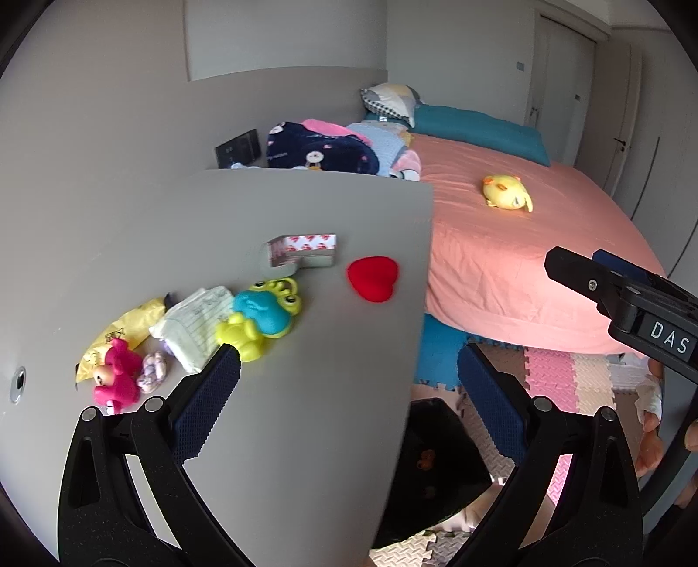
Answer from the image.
Checking: how far is the spot at 340,88 from my camera right now? Reply in plain English. Answer: The distance from the camera to the spot at 340,88 is 116.4 centimeters.
Say how far the frog toy at 262,314 is from the spot at 318,303. Reply in plain English. Answer: The segment joining the frog toy at 262,314 and the spot at 318,303 has a length of 5.9 centimeters.
What is the depth value of the frog toy at 262,314? Reply in plain English. Answer: In this image, the depth of the frog toy at 262,314 is roughly 19.5 centimeters.
Distance between the spot at 439,72 and the spot at 265,477 please
Reply in plain English. Answer: Measured point to point, the spot at 439,72 and the spot at 265,477 are 308.7 centimeters apart.
Work out which of the spot at 439,72 and the spot at 136,283 is closer to the camera. Reply in plain English. Answer: Of the spot at 439,72 and the spot at 136,283, the one in front from the camera's view is the spot at 136,283.
Compared with the spot at 519,329, is the spot at 383,95 closer to the camera? Answer: no
